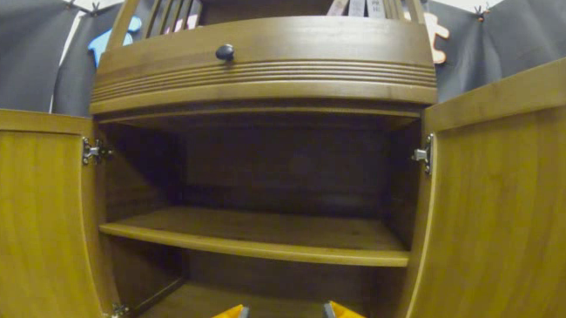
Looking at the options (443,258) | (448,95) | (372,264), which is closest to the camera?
(443,258)

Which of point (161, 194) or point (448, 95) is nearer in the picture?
point (161, 194)

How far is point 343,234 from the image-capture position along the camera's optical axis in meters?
0.46

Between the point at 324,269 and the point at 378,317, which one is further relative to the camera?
the point at 324,269

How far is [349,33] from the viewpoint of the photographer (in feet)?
1.15

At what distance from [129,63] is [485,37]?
53.37 inches

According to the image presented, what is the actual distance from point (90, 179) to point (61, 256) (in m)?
0.16

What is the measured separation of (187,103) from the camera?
1.242 feet

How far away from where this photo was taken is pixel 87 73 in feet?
2.95

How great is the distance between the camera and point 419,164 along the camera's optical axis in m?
0.34

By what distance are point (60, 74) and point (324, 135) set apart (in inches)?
45.74

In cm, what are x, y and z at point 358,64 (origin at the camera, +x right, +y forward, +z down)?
(9.7, 34.0, -14.3)

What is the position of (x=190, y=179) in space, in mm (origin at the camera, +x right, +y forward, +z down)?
(-240, 696, 57)

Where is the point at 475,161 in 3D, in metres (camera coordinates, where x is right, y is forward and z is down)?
(0.176, 0.213, -0.004)

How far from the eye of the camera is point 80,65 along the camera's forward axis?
901 millimetres

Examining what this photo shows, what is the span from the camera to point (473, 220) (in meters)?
0.21

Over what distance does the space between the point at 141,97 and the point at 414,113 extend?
1.288 feet

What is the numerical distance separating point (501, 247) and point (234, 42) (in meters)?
0.42

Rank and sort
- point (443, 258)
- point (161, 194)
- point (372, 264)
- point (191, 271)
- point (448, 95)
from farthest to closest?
point (448, 95) > point (191, 271) > point (161, 194) > point (372, 264) > point (443, 258)

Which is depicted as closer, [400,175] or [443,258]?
[443,258]

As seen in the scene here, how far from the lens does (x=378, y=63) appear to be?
0.34 meters

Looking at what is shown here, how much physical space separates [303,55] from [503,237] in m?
0.33

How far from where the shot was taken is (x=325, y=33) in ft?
1.17
